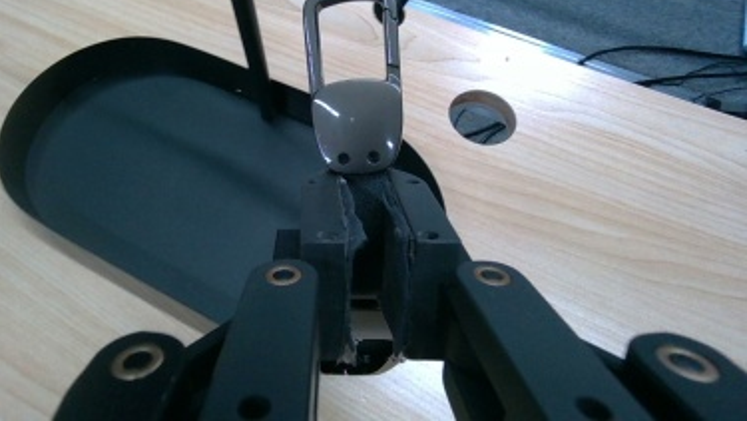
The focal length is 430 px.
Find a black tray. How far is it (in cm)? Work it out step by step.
Position in the image: (146, 164)
Edges: (105, 258), (214, 59)
Apparent span = sqrt((214 - 105)^2 + (258 - 59)^2) = 227 px
Real span: about 15.5 cm
Distance from the camera = focal length * real span / apparent span = 430 * 15.5 / 227 = 29.4 cm
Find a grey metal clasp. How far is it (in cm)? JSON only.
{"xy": [357, 112], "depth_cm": 10.8}
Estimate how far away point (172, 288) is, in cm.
26.1
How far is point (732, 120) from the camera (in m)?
0.325
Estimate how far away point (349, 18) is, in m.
0.370
